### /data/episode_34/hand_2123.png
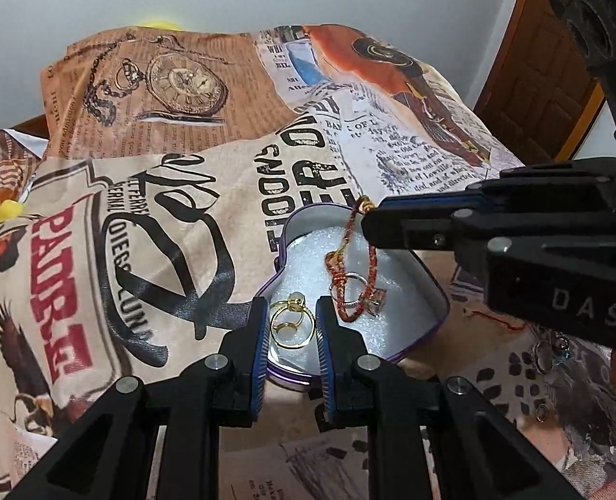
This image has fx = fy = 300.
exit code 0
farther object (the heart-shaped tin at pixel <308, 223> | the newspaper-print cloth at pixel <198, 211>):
newspaper-print cloth
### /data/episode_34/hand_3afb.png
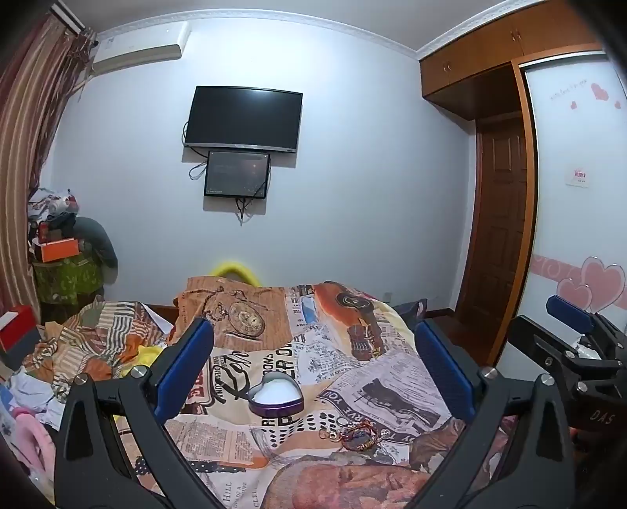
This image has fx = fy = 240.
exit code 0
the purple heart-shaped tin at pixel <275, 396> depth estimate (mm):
382
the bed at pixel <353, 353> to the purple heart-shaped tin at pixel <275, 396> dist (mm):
276
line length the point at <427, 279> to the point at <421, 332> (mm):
2197
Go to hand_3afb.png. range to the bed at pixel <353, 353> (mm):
595
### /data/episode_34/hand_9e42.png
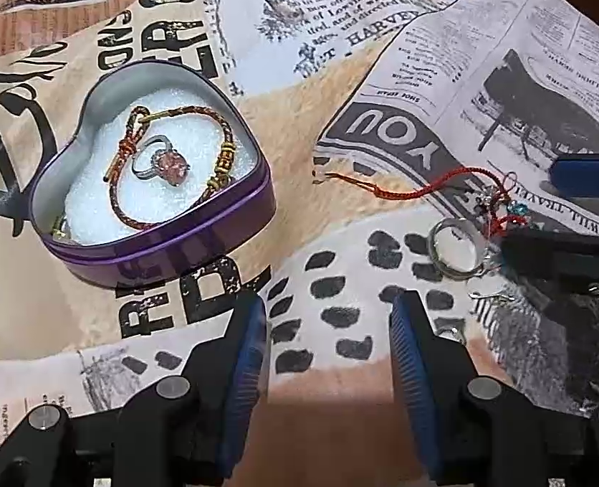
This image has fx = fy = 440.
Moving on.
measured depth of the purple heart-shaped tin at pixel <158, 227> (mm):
152
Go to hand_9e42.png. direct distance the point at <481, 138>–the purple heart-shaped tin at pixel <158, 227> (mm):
143
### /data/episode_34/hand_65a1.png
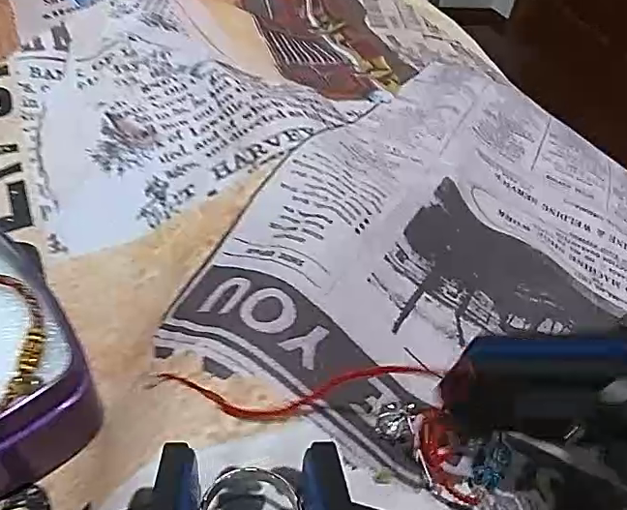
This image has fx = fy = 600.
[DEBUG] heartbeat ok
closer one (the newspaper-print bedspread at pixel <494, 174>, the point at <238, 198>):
point at <238, 198>
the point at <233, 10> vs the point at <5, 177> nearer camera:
point at <5, 177>
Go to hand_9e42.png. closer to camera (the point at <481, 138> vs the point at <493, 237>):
point at <493, 237>
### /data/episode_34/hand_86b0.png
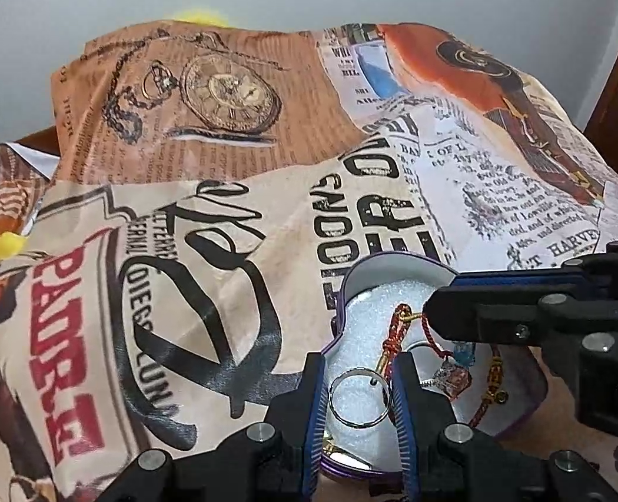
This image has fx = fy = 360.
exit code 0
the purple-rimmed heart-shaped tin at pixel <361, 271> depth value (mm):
161
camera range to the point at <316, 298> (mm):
184
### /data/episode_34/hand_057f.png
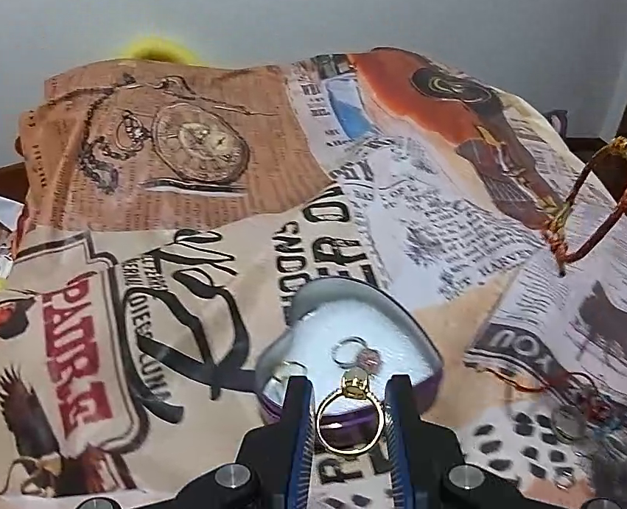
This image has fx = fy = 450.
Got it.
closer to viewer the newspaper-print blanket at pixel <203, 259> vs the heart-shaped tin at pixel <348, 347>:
heart-shaped tin
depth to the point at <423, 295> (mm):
317
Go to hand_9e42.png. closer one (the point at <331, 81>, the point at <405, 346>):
point at <405, 346>
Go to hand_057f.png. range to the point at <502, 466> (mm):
182
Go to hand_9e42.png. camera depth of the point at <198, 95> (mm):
189
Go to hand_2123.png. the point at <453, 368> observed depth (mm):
135
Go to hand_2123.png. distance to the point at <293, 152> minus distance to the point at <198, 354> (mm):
90
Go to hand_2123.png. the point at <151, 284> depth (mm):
149
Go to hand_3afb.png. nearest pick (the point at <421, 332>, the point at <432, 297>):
point at <421, 332>
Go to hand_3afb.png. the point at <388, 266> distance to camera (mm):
1891
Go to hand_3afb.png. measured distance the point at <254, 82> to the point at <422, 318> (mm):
2115
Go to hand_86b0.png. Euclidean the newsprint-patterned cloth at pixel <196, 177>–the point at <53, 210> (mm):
155
